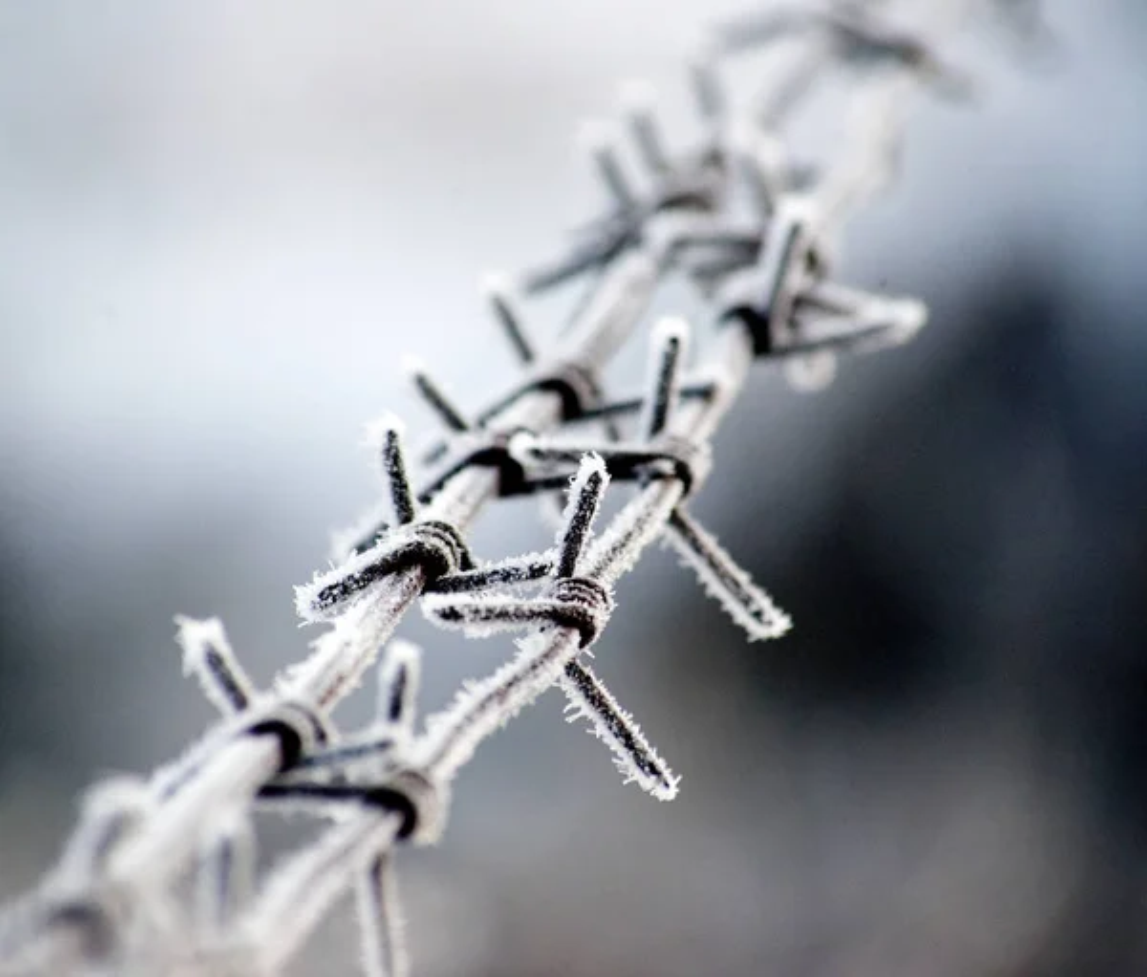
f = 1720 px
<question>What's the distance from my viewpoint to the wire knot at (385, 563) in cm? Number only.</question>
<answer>24.0</answer>
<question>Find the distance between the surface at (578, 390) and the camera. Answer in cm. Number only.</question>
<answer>31.1</answer>
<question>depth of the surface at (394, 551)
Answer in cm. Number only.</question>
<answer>24.1</answer>
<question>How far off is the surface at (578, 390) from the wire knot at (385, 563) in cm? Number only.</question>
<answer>8.1</answer>
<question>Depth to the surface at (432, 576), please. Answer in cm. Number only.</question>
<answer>24.7</answer>
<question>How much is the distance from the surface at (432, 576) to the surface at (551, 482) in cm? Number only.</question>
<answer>4.5</answer>
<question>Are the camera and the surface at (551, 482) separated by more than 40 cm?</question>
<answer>no</answer>
